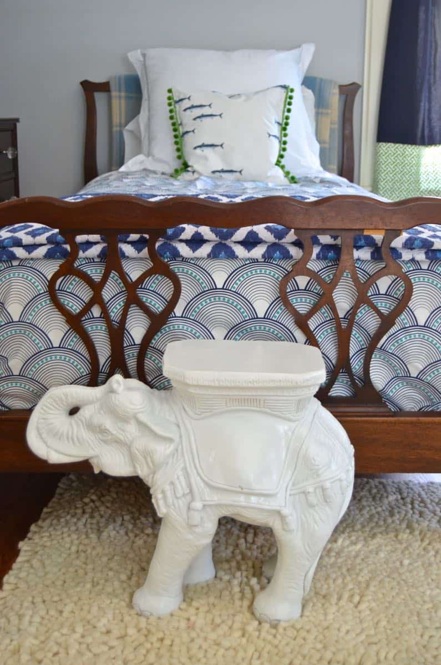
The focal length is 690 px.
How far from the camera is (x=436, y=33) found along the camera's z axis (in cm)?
288

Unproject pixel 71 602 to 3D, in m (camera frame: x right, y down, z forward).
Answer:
(-0.27, 0.49, 1.24)

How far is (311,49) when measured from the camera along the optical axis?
9.85 feet

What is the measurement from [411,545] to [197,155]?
1615 mm

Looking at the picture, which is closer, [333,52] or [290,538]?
[290,538]

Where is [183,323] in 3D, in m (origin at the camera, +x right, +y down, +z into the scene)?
(-0.07, -0.02, 1.33)

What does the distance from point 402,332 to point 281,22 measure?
2.24 meters

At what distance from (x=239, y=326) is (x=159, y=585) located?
493mm

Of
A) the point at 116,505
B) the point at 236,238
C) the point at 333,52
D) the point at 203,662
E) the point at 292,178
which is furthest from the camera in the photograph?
the point at 333,52

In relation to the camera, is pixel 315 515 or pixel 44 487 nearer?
pixel 315 515

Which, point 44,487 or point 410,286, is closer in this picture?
point 410,286

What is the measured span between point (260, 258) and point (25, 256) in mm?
449

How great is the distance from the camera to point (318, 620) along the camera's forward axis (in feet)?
3.90

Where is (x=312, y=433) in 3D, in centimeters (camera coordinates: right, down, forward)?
(15, 17, 113)

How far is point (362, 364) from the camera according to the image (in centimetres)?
134

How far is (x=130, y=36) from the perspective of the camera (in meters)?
3.07

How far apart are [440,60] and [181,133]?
1167 millimetres

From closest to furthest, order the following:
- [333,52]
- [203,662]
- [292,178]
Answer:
[203,662] → [292,178] → [333,52]

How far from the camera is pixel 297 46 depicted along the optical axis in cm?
309

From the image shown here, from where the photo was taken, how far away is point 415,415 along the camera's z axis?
1.33 metres

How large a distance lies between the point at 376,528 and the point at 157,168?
5.64 feet

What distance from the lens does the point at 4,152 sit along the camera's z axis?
2.83 meters

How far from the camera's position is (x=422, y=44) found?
114 inches
